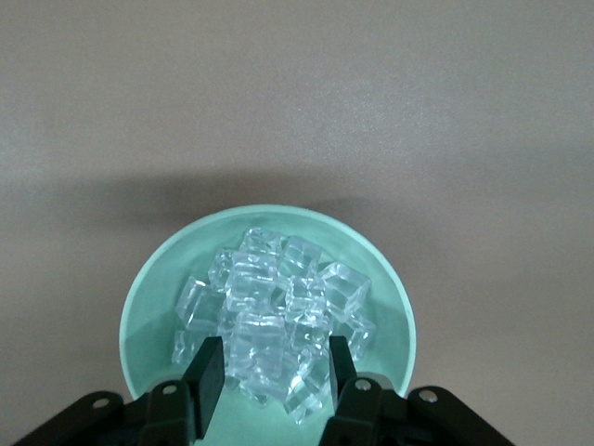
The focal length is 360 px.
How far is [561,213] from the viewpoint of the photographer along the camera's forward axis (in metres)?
0.209

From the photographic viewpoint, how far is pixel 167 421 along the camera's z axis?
0.305 ft

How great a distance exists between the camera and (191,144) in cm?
19.8

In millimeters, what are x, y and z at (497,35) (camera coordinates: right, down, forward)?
(107, -101, 191)

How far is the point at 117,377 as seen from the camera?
0.729 ft

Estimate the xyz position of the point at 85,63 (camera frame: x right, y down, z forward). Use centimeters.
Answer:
(-11.4, -8.6, 18.9)

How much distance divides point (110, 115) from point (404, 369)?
199 mm

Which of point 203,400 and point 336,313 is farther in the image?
point 336,313

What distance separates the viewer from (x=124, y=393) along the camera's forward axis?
0.735 ft

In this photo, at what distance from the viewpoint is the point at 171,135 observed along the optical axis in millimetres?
197

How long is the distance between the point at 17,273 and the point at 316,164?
0.611 ft

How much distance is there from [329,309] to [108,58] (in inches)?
7.01

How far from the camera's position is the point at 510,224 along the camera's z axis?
209 millimetres

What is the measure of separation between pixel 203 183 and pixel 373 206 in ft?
0.319

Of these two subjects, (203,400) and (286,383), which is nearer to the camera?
(203,400)

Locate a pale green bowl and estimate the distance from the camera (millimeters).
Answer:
[149, 298], 171 millimeters

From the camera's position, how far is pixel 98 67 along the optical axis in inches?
7.48
